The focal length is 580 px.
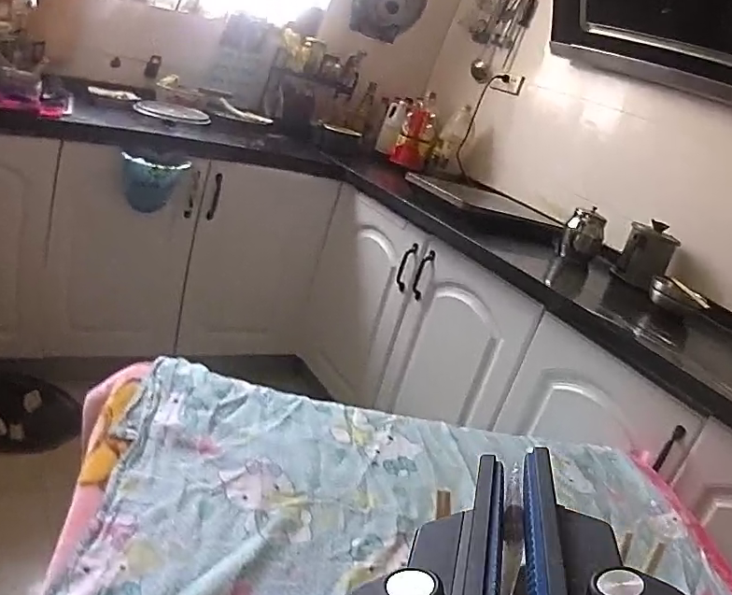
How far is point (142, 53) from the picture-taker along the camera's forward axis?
1.71 metres

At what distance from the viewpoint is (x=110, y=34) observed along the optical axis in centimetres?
162.8

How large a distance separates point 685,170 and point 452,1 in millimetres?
1273

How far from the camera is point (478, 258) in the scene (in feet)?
3.96

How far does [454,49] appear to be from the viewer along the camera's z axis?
2.14 m

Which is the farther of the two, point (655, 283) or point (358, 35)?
point (358, 35)

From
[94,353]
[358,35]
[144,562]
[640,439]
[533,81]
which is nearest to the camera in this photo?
[144,562]

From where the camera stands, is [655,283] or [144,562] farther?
[655,283]

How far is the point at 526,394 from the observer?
3.615 ft

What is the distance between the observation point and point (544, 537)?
0.09 meters

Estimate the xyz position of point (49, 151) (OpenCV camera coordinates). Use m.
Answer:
(-0.782, -0.351, 1.213)

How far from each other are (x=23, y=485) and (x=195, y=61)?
1.39 meters

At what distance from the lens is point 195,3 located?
173.9 centimetres

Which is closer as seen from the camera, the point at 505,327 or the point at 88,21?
the point at 505,327

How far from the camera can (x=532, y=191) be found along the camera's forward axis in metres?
1.79

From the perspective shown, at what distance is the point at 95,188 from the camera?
1.31m

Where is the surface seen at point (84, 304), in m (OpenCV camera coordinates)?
(-0.771, 0.004, 1.430)

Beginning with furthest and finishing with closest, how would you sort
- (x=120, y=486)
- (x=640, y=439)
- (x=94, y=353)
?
(x=94, y=353), (x=640, y=439), (x=120, y=486)

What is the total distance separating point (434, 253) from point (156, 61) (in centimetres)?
117.4

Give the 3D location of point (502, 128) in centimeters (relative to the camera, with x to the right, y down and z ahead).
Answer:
(45.8, -59.8, 192.2)

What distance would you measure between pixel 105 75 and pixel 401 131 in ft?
3.45

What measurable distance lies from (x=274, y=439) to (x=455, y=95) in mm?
1779

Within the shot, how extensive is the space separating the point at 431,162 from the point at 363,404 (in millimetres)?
892
